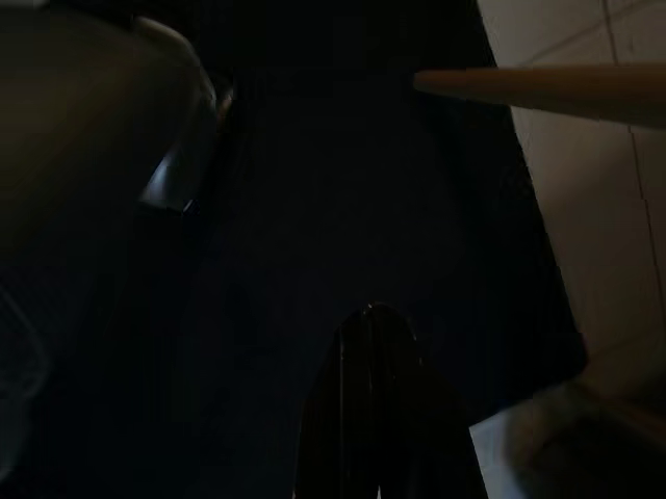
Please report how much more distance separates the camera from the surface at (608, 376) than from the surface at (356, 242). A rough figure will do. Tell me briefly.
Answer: Close to 0.25 metres.
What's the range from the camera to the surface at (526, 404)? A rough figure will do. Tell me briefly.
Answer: 0.84 metres, roughly.
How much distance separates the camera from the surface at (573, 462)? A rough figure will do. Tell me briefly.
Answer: Depth: 0.85 metres.
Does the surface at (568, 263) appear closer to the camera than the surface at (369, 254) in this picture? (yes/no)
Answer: No
